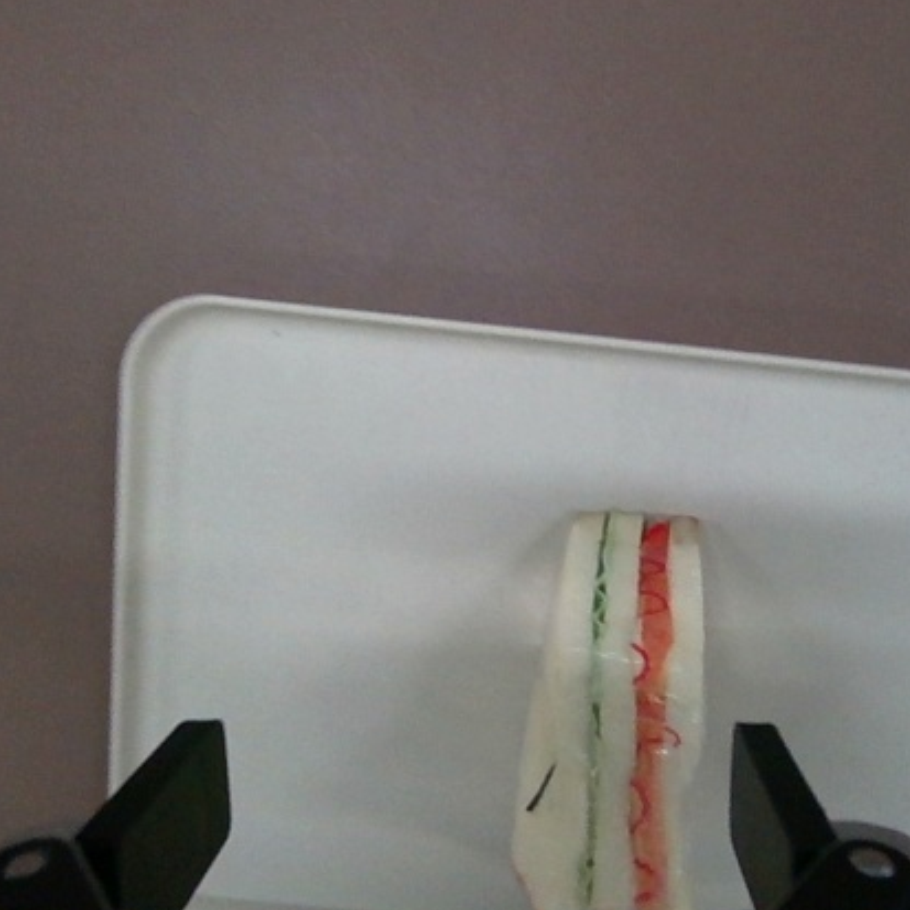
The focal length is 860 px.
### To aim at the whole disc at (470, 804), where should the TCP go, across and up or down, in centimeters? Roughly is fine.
No whole disc in view

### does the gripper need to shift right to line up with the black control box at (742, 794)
Not in the image

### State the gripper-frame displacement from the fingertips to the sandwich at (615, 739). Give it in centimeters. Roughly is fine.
right: 3; down: 5; forward: 9

